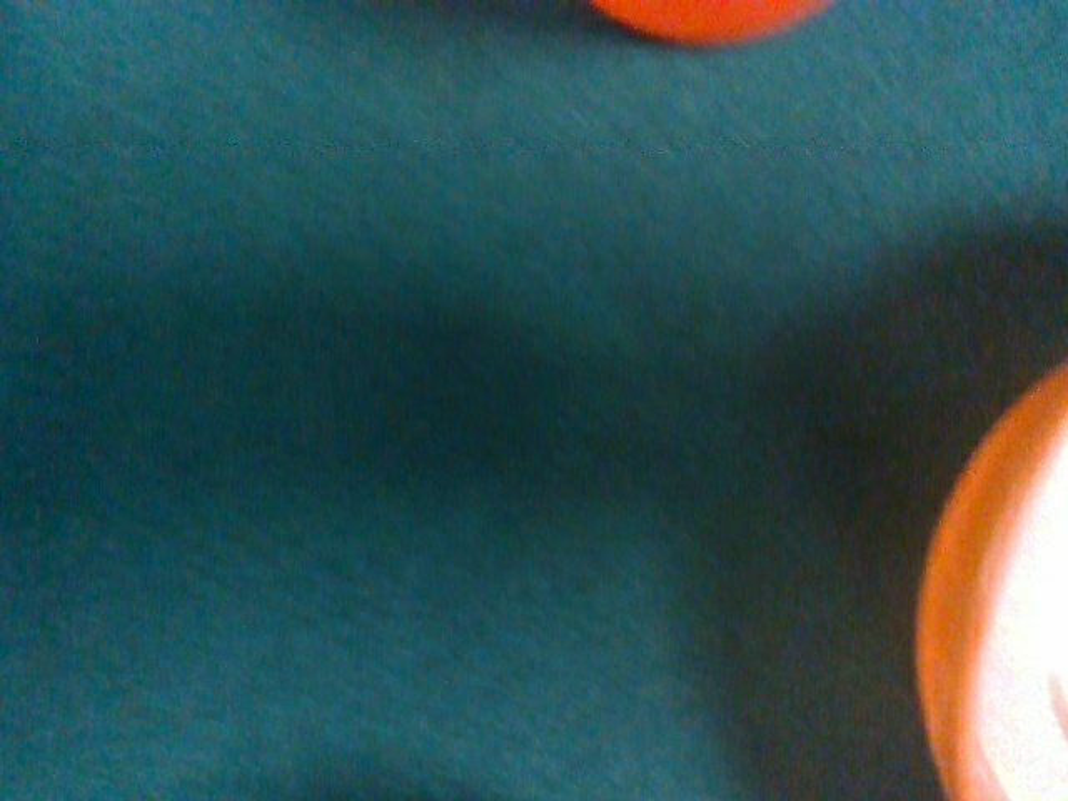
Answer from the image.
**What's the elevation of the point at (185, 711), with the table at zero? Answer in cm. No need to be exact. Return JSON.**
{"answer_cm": 0}

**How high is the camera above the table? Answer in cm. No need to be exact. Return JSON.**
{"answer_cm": 16}

